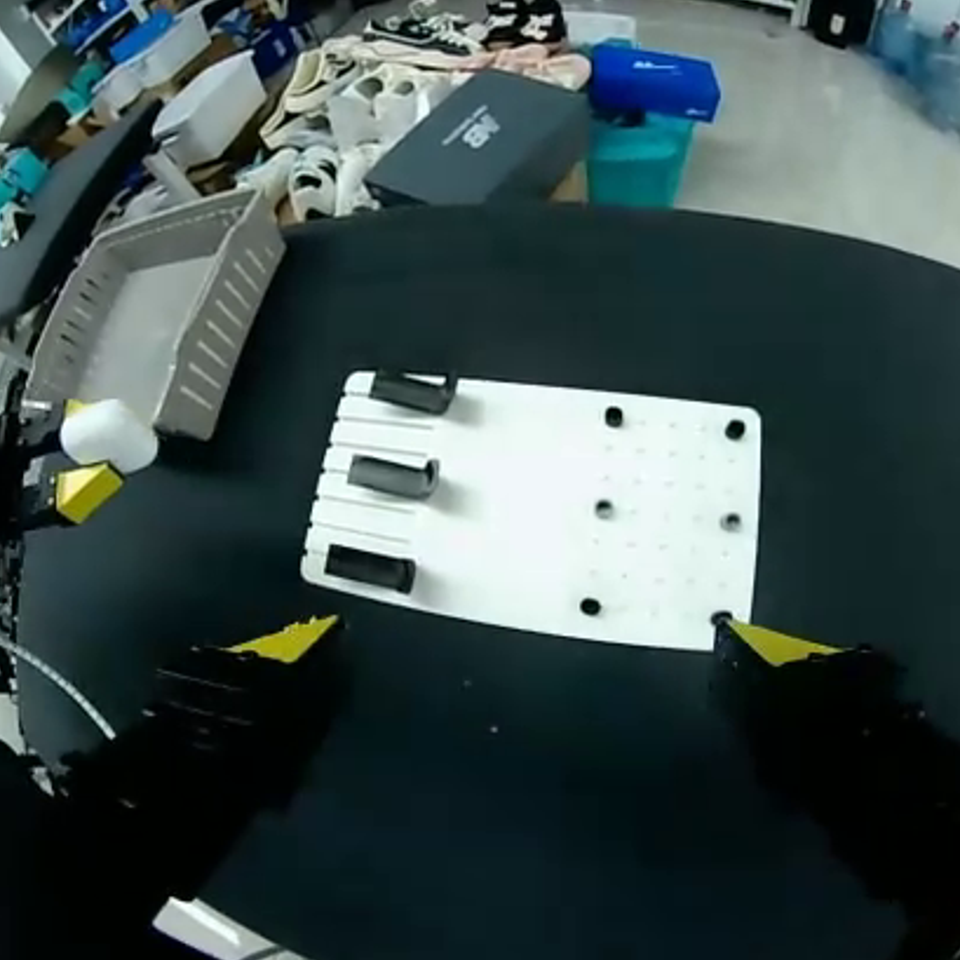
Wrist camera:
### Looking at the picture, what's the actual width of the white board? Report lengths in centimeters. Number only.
15.8

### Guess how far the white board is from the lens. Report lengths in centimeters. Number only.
30.3

